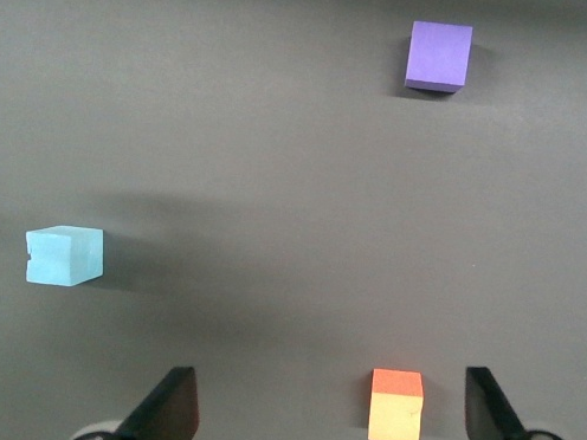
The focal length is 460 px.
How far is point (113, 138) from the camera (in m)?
0.580
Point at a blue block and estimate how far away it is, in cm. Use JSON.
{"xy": [66, 252], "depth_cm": 54.4}
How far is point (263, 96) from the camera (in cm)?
55.7
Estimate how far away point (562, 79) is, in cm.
52.5
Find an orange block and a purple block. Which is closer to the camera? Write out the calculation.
Orange block: pixel (398, 390), depth ≈ 54.5 cm
Purple block: pixel (439, 47), depth ≈ 47.9 cm
Compare the depths: 47.9 < 54.5
Closer to the camera: purple block
